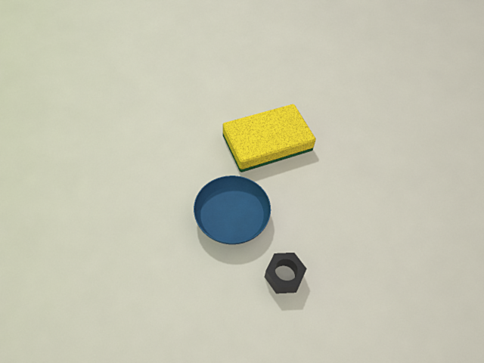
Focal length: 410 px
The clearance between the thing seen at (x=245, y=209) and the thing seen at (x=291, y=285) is 1 inch.
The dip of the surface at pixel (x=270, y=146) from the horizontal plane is 0°.
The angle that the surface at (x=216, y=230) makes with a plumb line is 90°.
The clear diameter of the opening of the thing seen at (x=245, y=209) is 3 inches.
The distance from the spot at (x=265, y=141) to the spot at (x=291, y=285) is 7 inches.
